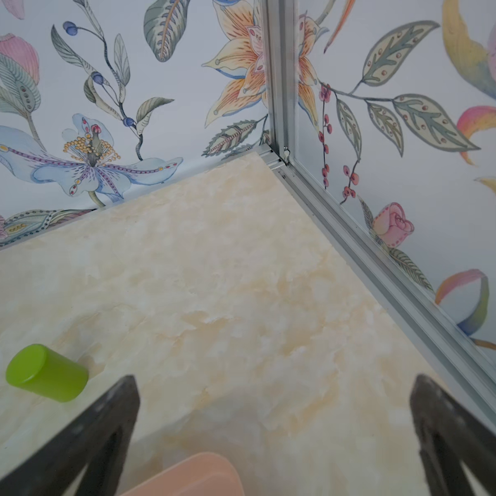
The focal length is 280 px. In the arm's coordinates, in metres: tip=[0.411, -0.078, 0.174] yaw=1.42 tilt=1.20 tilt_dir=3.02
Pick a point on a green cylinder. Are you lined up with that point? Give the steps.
Green cylinder: at (47, 373)
Where the gripper would land, going straight down: (290, 457)
Error right in the image ≈ -0.189 m
Error up in the image ≈ 0.045 m
Image right, in the arm's axes = (cos(yaw), sin(yaw)) = (cos(1.42), sin(1.42)) = (0.150, 0.989)
Image up, in the arm's axes = (-sin(yaw), cos(yaw)) = (-0.989, 0.150)
Move = error right * image right + error up * image up = -0.189 * (0.150, 0.989) + 0.045 * (-0.989, 0.150) = (-0.073, -0.180) m
New position = tip + move = (0.411, -0.078) + (-0.073, -0.180) = (0.338, -0.258) m
Length of the move = sqrt((-0.073)^2 + (-0.180)^2) = 0.194 m
Lined up (within 0.02 m)? 0.194 >= 0.02, so no
